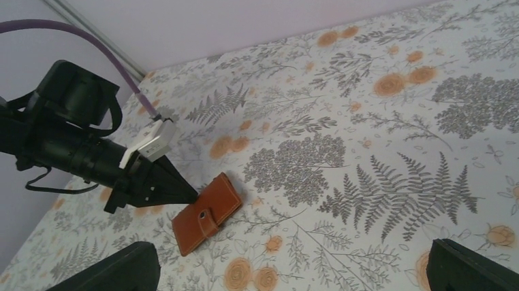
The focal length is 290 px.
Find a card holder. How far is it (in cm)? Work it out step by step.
Pixel: (203, 215)
Endpoints: (177, 243), (233, 188)
Apparent span = sqrt((233 - 177)^2 + (243 - 188)^2) = 78 px
True span: about 10.7 cm
Distance from the camera = focal length * true span / apparent span = 290 * 10.7 / 78 = 39.8 cm
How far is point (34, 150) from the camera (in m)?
0.329
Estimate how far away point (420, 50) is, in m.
0.394
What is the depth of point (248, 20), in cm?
58.7
